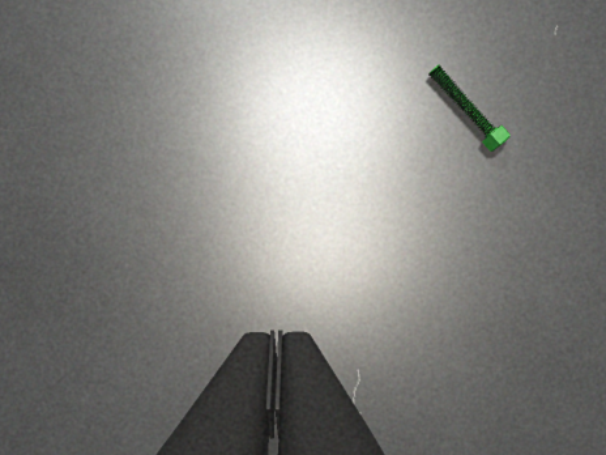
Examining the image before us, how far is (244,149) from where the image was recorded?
0.215 meters

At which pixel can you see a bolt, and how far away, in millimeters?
[470, 110], 212 millimeters

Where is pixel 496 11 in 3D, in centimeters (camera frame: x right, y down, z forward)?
(8.0, -8.9, 22.3)

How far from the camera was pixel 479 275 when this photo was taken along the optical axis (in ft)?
0.696

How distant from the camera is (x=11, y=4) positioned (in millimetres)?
219

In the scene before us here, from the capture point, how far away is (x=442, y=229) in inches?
8.41

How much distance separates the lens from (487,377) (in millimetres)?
208

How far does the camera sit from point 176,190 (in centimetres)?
21.3

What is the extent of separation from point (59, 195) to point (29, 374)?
6.9cm

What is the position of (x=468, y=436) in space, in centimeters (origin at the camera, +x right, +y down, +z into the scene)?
(6.3, 7.9, 20.6)

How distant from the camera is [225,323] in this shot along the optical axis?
20.8 centimetres

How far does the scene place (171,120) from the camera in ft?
0.707
